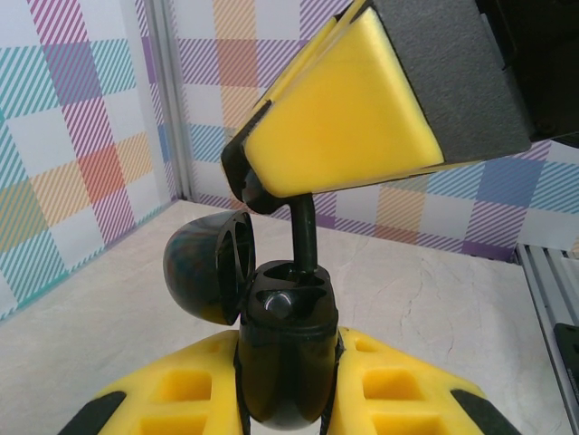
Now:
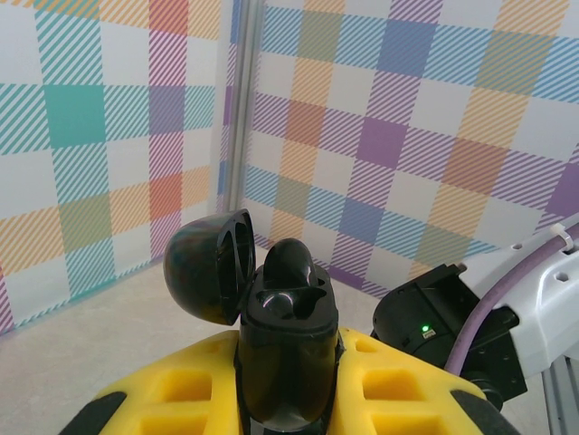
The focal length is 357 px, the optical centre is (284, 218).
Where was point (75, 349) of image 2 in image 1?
[29, 356]
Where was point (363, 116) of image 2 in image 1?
[297, 40]
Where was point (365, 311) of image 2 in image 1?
[342, 247]
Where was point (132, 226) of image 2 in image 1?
[71, 212]
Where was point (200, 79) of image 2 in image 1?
[106, 31]
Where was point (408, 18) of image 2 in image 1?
out of view
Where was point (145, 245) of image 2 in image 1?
[93, 231]
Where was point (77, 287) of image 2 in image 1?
[23, 291]
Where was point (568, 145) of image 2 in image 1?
hidden
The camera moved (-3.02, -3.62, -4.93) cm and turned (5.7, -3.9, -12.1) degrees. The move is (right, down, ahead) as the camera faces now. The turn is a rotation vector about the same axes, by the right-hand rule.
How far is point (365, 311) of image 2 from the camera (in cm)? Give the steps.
Same point in image 1: (342, 247)
Lens distortion: small
Without the rotation = (342, 247) rotated by (-5.7, 3.9, 12.1) degrees = (357, 298)
Shift in y = 298 − 311 = -13 px
Pixels from centre = 298 − 218 = 80 px
Depth = (focal length × move down − pixels from centre × move ahead) / shift = (357 × (-3.62) − 80 × (-4.93)) / (-13) = (-1292.34 − (-394.4)) / (-13) = -897.94 / (-13) = 69.1 cm
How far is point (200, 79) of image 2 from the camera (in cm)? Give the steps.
Same point in image 1: (106, 31)
Lens distortion: small
Without the rotation = (106, 31) rotated by (-5.7, 3.9, 12.1) degrees = (179, 50)
Shift in y = 50 − 79 = -29 px
Pixels from centre = 50 − 218 = -168 px
Depth = (focal length × move down − pixels from centre × move ahead) / shift = (357 × (-3.62) − (-168) × (-4.93)) / (-29) = (-1292.34 − 828.24) / (-29) = -2120.58 / (-29) = 73.1 cm
